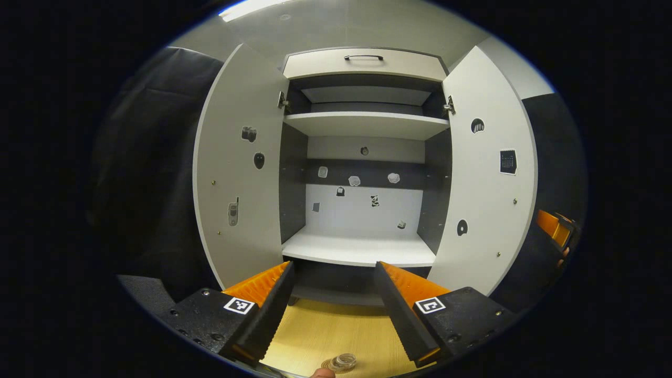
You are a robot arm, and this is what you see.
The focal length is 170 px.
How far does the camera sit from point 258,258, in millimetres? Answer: 337
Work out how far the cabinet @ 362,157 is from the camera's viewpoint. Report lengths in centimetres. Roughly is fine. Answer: 63
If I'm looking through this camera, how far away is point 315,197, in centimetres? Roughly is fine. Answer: 69
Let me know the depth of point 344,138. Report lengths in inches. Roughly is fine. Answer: 25
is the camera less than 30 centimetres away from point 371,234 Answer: no
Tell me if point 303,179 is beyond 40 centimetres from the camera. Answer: yes
